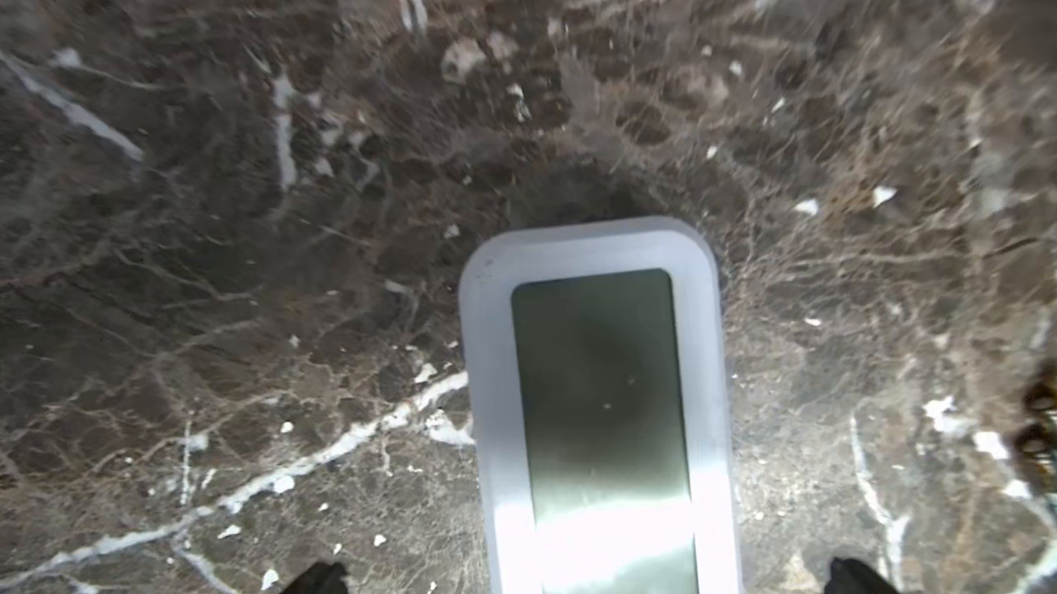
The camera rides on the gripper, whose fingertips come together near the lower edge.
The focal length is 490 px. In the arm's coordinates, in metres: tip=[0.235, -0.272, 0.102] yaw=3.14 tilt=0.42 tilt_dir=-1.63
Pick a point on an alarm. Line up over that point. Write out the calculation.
Alarm: at (602, 469)
Spot straight below the gripper: (573, 480)
Error right in the picture ≈ 0.008 m
Error up in the picture ≈ 0.003 m
Picture right, in the arm's axes = (cos(yaw), sin(yaw)) = (cos(3.14), sin(3.14)) = (-1.000, 0.002)
Picture up, in the arm's axes = (-sin(yaw), cos(yaw)) = (-0.002, -1.000)
Move = error right * picture right + error up * picture up = 0.008 * (-1.000, 0.002) + 0.003 * (-0.002, -1.000) = (-0.008, -0.003) m
Goal = tip + move = (0.235, -0.272) + (-0.008, -0.003) = (0.227, -0.275) m
Length of the move = sqrt((-0.008)^2 + (-0.003)^2) = 0.009 m
Lined up before the move (within 0.02 m)? 0.009 < 0.02, so yes
